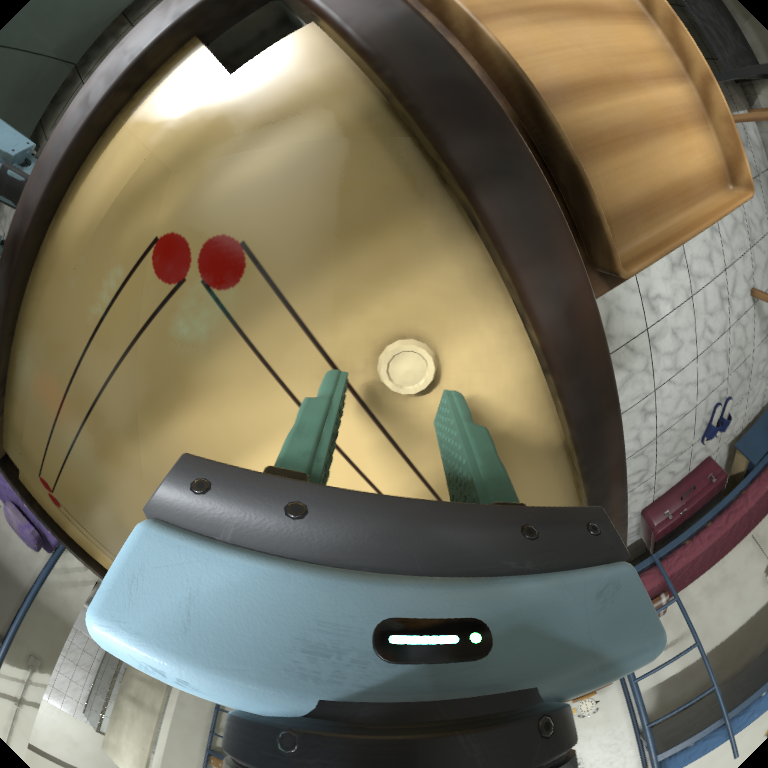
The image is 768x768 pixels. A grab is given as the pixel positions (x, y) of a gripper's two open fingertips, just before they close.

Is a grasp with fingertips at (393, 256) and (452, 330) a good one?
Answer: No

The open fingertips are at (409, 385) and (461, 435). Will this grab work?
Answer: No

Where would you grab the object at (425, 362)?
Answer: [[357, 371], [456, 356]]

